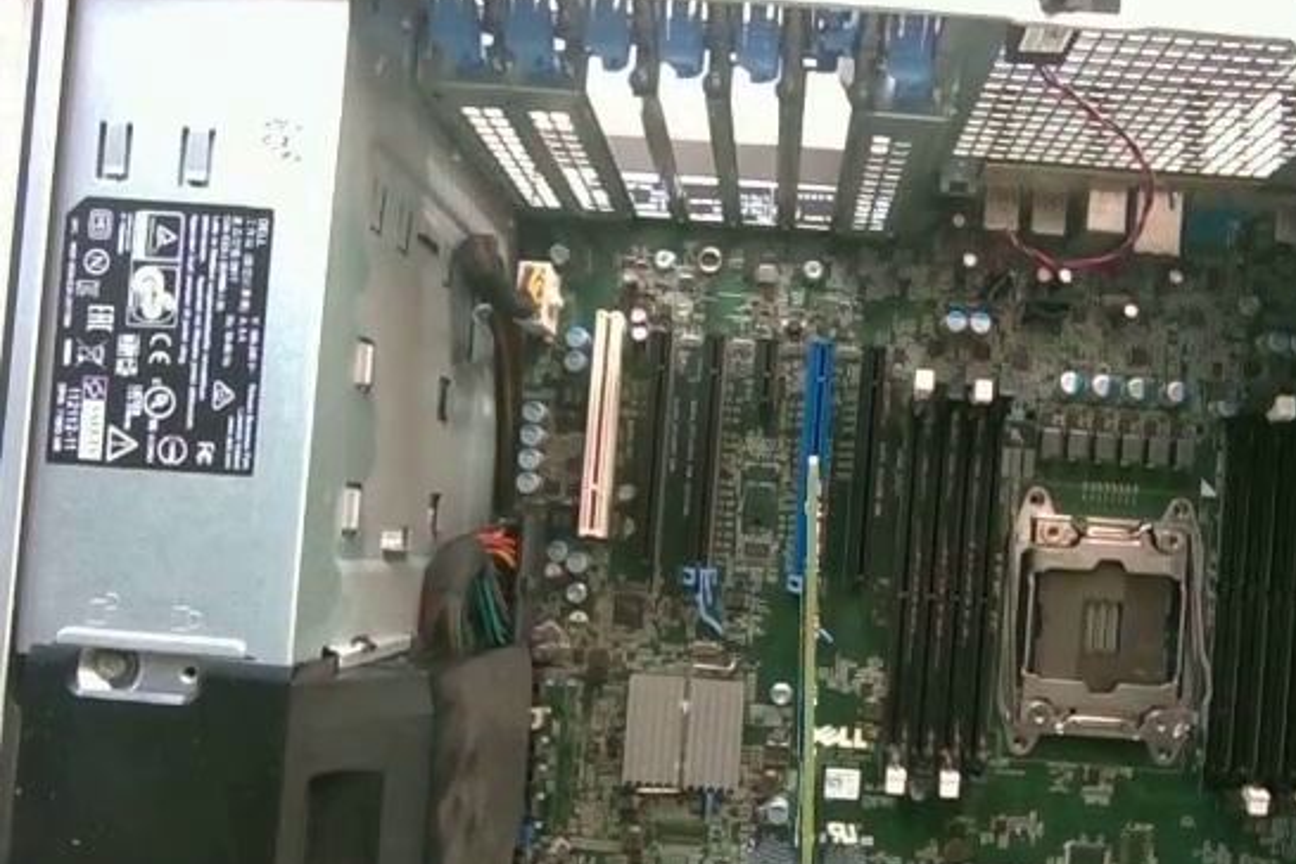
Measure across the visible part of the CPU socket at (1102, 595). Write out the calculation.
Physical span: about 8.4 cm
Edge pixels: (1097, 736), (1106, 518)
Span in pixels = sqrt((1106 - 1097)^2 + (736 - 518)^2) = 218 px
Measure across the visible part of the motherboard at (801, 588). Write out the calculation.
Physical span: about 26.9 cm
Edge pixels: (526, 579), (1224, 602)
Span in pixels = sqrt((1224 - 526)^2 + (602 - 579)^2) = 698 px
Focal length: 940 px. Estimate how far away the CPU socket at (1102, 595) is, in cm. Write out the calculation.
Depth = focal length * physical span / span in pixels = 940 * 8.4 / 218 = 36.2 cm
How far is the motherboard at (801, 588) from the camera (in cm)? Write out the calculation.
Depth = focal length * physical span / span in pixels = 940 * 26.9 / 698 = 36.2 cm
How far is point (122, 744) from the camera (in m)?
0.218
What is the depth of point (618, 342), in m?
0.357
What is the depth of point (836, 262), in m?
0.368
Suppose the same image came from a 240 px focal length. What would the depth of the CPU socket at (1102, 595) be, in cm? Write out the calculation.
Depth = focal length * physical span / span in pixels = 240 * 8.4 / 218 = 9.2 cm
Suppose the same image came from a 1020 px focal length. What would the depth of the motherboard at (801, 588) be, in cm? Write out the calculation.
Depth = focal length * physical span / span in pixels = 1020 * 26.9 / 698 = 39.3 cm
